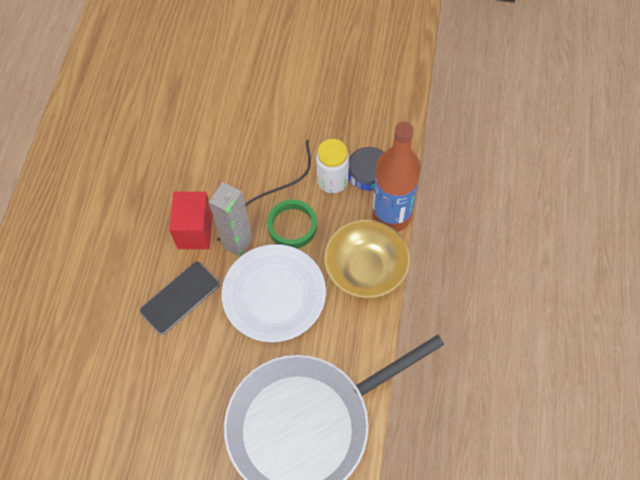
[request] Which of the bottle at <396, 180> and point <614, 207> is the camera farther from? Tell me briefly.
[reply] Probably point <614, 207>.
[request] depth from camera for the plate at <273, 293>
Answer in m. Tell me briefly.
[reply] Approximately 1.42 meters.
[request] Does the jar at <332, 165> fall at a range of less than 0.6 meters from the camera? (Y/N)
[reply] N
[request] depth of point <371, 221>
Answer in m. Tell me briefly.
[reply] Looks like 1.43 meters.
